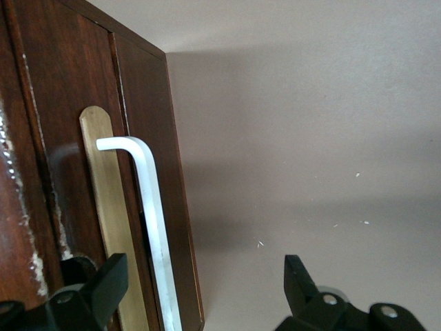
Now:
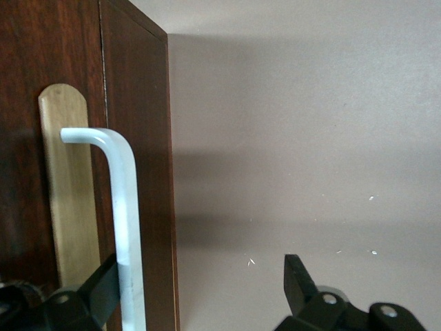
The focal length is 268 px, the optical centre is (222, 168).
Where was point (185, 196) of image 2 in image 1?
[196, 192]
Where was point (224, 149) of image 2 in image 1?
[225, 147]
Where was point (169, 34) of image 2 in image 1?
[167, 53]
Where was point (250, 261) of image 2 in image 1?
[259, 243]
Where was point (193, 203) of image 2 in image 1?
[204, 197]
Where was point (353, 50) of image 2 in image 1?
[326, 50]
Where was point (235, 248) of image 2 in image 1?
[244, 233]
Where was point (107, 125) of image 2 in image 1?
[128, 134]
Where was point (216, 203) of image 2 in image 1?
[224, 195]
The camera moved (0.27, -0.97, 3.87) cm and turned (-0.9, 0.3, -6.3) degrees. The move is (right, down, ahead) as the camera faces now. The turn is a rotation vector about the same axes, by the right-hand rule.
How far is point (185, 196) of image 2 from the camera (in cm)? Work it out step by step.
Match in image 1: (196, 192)
Lens distortion: small
With the camera's turn undone = (196, 192) rotated by (0.9, -0.3, 6.3) degrees = (192, 185)
Parallax in y = 185 - 196 = -11 px
Pixels from centre = 185 - 168 = 17 px
Depth = (focal length * move down - pixels from centre * move ahead) / parallax = (268 * (-0.97) - 17 * 3.87) / (-11) = (-259.96 - 65.79) / (-11) = -325.75 / (-11) = 29.6 cm
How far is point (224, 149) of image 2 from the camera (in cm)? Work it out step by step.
Match in image 1: (225, 147)
Lens distortion: small
With the camera's turn undone = (225, 147) rotated by (0.9, -0.3, 6.3) degrees = (226, 143)
Parallax in y = 143 - 149 = -6 px, too small to triangulate
Estimated depth ≈ 27.5 cm
